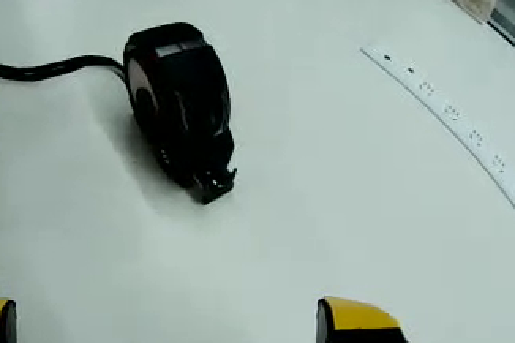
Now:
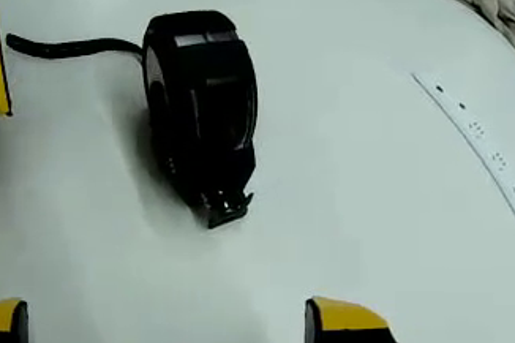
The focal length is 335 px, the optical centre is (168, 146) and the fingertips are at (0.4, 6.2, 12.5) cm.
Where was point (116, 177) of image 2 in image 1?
[114, 177]
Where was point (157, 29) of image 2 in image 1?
[138, 44]
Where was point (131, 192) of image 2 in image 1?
[131, 186]
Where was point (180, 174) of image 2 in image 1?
[173, 163]
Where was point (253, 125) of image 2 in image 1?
[228, 114]
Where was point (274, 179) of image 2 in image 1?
[253, 164]
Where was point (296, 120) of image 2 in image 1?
[262, 106]
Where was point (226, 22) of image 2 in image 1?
[194, 31]
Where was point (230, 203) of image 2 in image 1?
[218, 180]
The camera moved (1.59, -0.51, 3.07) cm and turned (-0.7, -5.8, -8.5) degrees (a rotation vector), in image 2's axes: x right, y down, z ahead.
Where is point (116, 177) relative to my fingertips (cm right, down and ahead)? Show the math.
Match in image 1: (114, 177)
Lens distortion: small
With the camera's turn undone = (114, 177) rotated by (0.7, 5.8, 8.5) degrees = (145, 167)
Shift in x = 145 − 116 = 29 px
Pixels from centre = 145 − 168 = -23 px
Depth = (focal length × move right − pixels from centre × move ahead) ÷ shift = (335 × 1.59 − (-23) × 3.07) ÷ 29 = (532.65 − (-70.61)) ÷ 29 = 603.26 ÷ 29 = 20.8 cm
Right of the camera = (x − centre x) × depth ÷ focal length = (116 − 168) × 20.8 ÷ 335 = -3.2 cm
Down from the camera = (y − centre y) × depth ÷ focal length = (177 − 146) × 20.8 ÷ 335 = 1.9 cm
Offset = (right, down, depth) − fingertips = (-3.2, 1.9, 20.8) − (0.4, 6.2, 12.5) = (-3.6, -4.3, 8.3) cm
If I closed now, would that point be between the fingertips? no
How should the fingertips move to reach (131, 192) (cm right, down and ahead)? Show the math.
Match in image 1: (131, 186)
Lens distortion: small
With the camera's turn undone = (131, 186) rotated by (0.7, 5.8, 8.5) degrees = (160, 178)
Shift in x = 160 − 131 = 29 px
Pixels from centre = 160 − 168 = -8 px
Depth = (focal length × move right − pixels from centre × move ahead) ÷ shift = (335 × 1.59 − (-8) × 3.07) ÷ 29 = (532.65 − (-24.56)) ÷ 29 = 557.21 ÷ 29 = 19.2 cm
Right of the camera = (x − centre x) × depth ÷ focal length = (131 − 168) × 19.2 ÷ 335 = -2.1 cm
Down from the camera = (y − centre y) × depth ÷ focal length = (192 − 146) × 19.2 ÷ 335 = 2.6 cm
Offset = (right, down, depth) − fingertips = (-2.1, 2.6, 19.2) − (0.4, 6.2, 12.5) = (-2.5, -3.6, 6.7) cm
If I closed now, would that point be between the fingertips? no
